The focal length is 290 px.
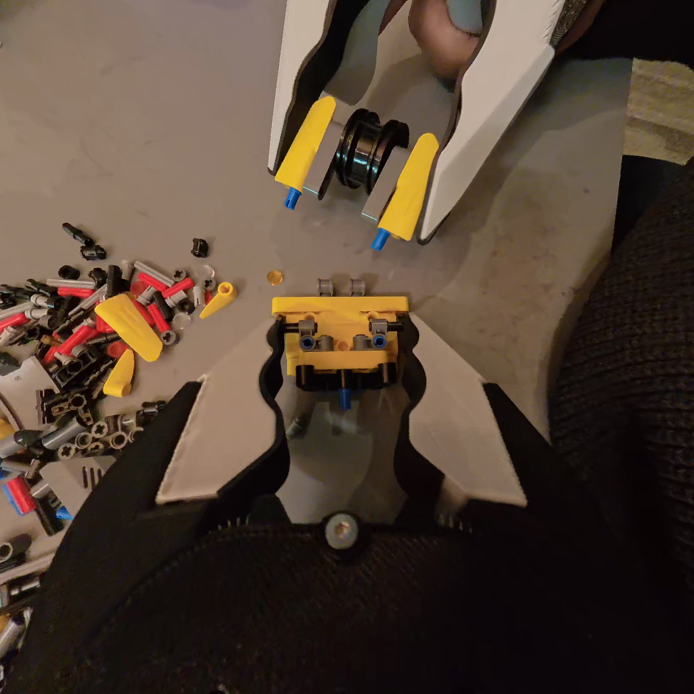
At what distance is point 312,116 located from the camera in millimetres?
125

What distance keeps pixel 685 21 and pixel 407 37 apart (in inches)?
6.22

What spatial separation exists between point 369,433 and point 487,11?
0.542 feet

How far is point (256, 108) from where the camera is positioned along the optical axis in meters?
0.181

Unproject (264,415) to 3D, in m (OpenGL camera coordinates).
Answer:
(-0.023, -0.019, -0.080)

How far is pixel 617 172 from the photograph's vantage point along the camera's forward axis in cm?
18.5

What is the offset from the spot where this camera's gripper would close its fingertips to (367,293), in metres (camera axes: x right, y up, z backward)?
(0.011, 0.015, -0.008)

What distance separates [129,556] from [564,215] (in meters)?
0.242

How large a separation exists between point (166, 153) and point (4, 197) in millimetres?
88

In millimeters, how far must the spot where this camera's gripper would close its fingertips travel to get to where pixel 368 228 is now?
58

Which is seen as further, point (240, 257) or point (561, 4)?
point (240, 257)

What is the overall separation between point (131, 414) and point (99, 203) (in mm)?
121

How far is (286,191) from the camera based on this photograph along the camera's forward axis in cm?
17.1

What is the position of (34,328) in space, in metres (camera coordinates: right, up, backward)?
(-0.151, 0.009, -0.140)

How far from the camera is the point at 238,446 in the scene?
2.81 inches

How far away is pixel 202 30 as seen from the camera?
19.1 centimetres

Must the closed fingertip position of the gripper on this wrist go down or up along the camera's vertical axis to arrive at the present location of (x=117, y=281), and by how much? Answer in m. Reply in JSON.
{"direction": "up", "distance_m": 0.019}

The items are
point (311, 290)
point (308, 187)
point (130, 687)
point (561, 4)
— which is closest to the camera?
point (130, 687)

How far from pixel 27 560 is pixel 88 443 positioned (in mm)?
52

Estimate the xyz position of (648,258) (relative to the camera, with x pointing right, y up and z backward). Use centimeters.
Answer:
(13.4, 3.9, -12.9)

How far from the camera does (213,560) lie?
0.048 meters

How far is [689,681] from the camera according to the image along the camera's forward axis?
98 millimetres

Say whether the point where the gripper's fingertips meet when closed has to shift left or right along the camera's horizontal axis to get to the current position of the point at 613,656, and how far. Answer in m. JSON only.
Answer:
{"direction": "right", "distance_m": 0.037}

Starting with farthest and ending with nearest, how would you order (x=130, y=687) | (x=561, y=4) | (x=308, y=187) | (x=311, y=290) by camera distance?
(x=311, y=290), (x=308, y=187), (x=561, y=4), (x=130, y=687)

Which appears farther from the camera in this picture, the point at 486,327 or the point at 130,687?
the point at 486,327

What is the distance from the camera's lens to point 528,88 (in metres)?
0.094

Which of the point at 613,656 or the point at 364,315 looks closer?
the point at 613,656
